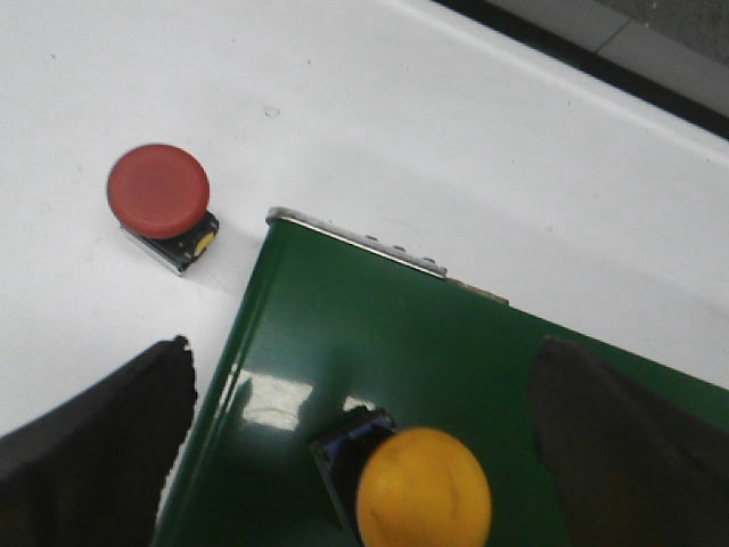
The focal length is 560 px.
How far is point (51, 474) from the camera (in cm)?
7.0
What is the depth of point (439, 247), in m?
0.327
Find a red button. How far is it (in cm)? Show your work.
Position in the image: (157, 190)
Edge pixels: (158, 144), (158, 237)
Span in the image = 237 - 144 = 93 px
Actual span ≈ 3.8 cm
Depth = focal length * actual span / span in the image = 560 * 3.8 / 93 = 22.9 cm
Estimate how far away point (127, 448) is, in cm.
8.1
